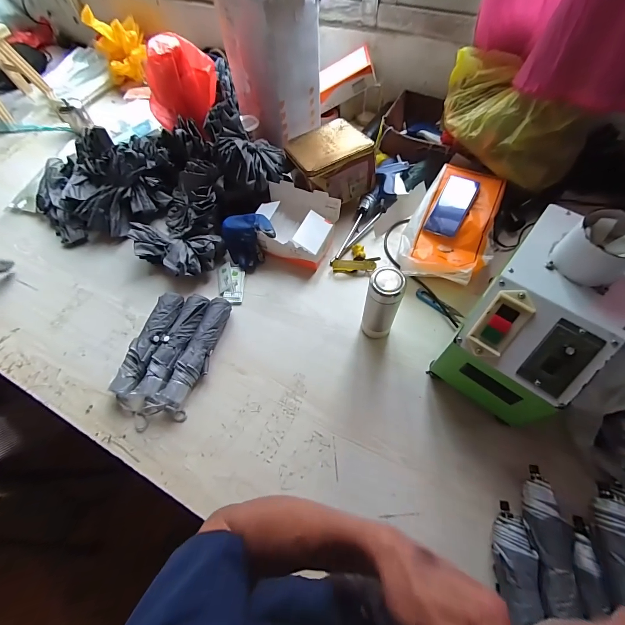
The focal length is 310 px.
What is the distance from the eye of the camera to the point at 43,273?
81.4 cm

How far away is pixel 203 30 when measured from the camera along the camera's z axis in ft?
3.682

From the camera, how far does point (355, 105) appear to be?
39.60 inches

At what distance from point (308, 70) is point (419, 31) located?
349mm

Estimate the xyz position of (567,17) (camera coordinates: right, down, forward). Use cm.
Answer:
(46.0, -53.4, 56.3)

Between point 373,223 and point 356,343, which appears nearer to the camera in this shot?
point 356,343

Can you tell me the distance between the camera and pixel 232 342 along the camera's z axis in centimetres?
70.2

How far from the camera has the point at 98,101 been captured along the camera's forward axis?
3.716ft

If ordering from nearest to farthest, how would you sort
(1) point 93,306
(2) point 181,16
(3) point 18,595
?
(1) point 93,306 < (2) point 181,16 < (3) point 18,595

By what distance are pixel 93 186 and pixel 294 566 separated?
99.1cm

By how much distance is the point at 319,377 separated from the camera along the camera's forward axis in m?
0.654

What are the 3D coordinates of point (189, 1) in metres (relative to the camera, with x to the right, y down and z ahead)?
(-0.424, -1.069, 1.071)

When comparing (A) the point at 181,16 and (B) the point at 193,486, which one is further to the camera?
(A) the point at 181,16

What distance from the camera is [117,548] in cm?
151.7

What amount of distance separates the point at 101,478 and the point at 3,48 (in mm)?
1747

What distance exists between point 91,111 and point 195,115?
535 mm

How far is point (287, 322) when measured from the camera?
71.4 cm

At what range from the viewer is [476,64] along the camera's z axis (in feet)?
2.493

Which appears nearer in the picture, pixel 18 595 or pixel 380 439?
pixel 380 439

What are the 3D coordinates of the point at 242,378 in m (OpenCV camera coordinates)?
(-0.149, 0.141, 0.662)

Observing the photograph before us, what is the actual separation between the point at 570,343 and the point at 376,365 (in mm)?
327

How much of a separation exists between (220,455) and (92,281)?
1.874 feet

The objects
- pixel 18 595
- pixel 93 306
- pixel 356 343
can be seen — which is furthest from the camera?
pixel 18 595
